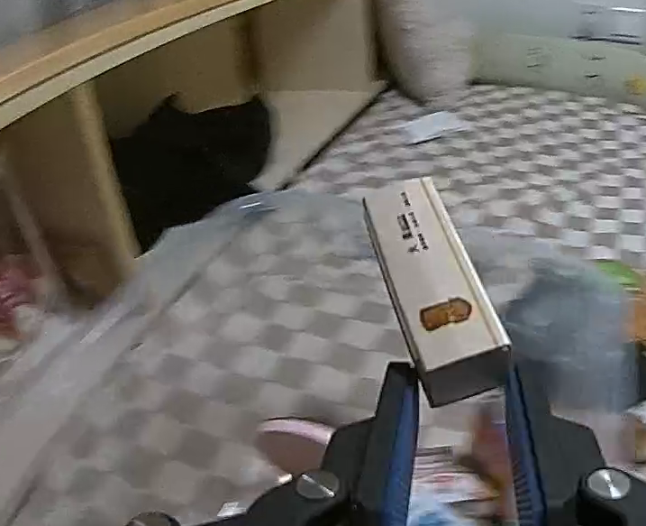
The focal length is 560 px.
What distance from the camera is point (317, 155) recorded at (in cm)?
89.9

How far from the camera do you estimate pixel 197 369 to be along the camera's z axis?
53.9cm

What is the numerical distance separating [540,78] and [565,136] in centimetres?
24.3

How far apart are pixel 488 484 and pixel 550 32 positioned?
1.154m

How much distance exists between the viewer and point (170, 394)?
1.684ft

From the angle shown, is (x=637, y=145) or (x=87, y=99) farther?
(x=637, y=145)

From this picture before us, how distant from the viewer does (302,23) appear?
105.0cm

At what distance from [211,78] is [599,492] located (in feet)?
3.492

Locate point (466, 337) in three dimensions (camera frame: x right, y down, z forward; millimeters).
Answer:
(30, 16, 112)

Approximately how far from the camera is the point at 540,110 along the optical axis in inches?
40.65

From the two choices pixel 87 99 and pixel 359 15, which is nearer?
pixel 87 99

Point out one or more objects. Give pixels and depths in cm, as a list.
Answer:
- long cream box [436, 290]: 12.1 cm
- pale green bolster [643, 73]: 102.3 cm
- fluffy white cushion [423, 28]: 98.3 cm
- low wooden shelf [40, 73]: 39.4 cm

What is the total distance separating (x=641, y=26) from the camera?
105.5 cm

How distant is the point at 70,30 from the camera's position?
53.5cm

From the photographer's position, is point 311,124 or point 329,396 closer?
point 329,396

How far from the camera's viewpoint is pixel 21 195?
1.597ft

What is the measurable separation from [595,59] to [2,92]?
114.8 centimetres

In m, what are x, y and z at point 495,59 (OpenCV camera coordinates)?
(0.373, -0.457, 1.135)
